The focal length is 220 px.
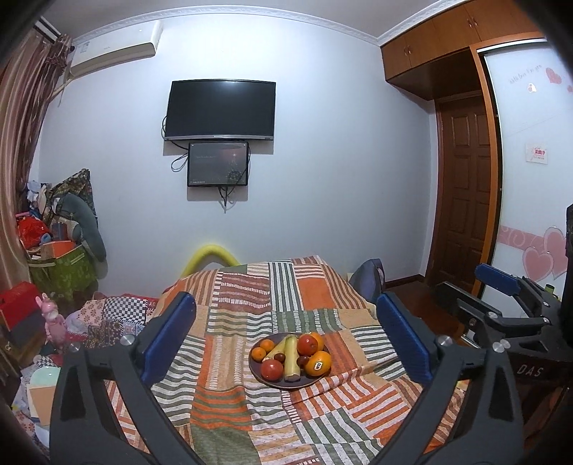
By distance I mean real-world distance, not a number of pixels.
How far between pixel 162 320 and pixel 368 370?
1.570ft

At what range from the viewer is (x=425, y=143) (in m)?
1.82

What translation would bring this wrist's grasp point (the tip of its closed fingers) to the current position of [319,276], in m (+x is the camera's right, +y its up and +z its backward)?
(0.128, -0.148, -0.724)

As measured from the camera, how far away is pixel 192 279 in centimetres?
72.8

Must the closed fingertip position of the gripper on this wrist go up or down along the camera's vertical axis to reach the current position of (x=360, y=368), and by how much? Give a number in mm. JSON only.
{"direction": "down", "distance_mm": 263}

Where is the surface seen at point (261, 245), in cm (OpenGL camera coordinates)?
(-18.5, -10.9, -155.8)

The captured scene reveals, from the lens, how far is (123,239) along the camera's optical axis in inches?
49.16

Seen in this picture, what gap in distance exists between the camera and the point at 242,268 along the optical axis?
0.83 meters

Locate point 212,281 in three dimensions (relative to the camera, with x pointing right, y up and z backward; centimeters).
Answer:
(-25.5, -17.4, -71.2)

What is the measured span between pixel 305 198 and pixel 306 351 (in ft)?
4.14

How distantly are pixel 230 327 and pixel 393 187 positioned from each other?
69.77 inches

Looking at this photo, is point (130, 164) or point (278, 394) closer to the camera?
point (278, 394)

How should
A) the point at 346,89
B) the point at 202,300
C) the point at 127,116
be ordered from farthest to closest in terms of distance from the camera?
the point at 346,89 > the point at 127,116 > the point at 202,300

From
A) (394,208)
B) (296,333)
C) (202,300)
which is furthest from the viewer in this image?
(394,208)

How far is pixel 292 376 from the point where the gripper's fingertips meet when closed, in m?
0.37

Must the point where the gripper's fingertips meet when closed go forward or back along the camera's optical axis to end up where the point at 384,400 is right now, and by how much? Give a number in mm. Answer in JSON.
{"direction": "forward", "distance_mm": 174}

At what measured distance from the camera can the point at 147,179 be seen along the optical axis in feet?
4.04

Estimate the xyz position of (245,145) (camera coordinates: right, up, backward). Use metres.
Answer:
(-0.262, 0.542, -1.304)

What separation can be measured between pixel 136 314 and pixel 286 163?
1.29 meters

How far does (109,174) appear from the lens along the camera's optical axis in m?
1.13

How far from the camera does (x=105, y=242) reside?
120.4 cm

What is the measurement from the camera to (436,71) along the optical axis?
1109 mm

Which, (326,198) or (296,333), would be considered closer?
(296,333)

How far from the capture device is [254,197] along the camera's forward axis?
1473mm

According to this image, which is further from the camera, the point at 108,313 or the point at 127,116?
the point at 127,116

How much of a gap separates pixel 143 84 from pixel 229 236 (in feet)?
4.34

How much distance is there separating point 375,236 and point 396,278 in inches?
23.87
